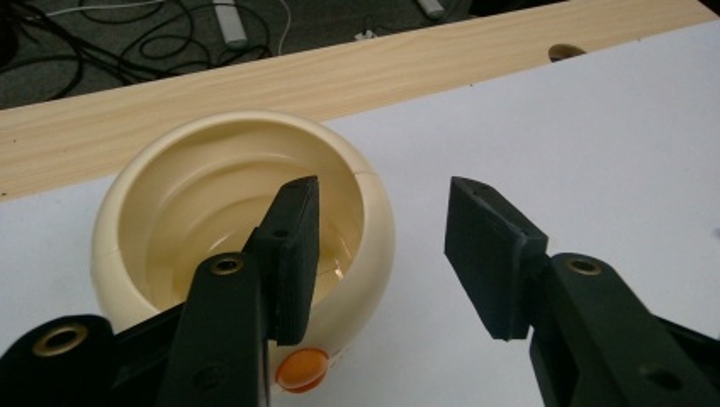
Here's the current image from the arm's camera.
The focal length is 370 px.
Q1. For the spot at pixel (544, 50) and the spot at pixel (131, 206), how much farther from the camera is the first in mm? Reply in plain English.
A1. by 253 mm

Q2. For the spot at pixel (272, 60) and the spot at pixel (299, 373), how much farther from the camera is the first in mm? Reply in plain English.
A2. by 224 mm

Q3. For the spot at pixel (681, 114) and the spot at pixel (381, 245), how much farther from the camera is the first in mm? Reply in plain English.
A3. by 204 mm

Q4. what depth is the spot at pixel (714, 148) at
Use mm. Reply in plain English.
A4. 299 mm or so.

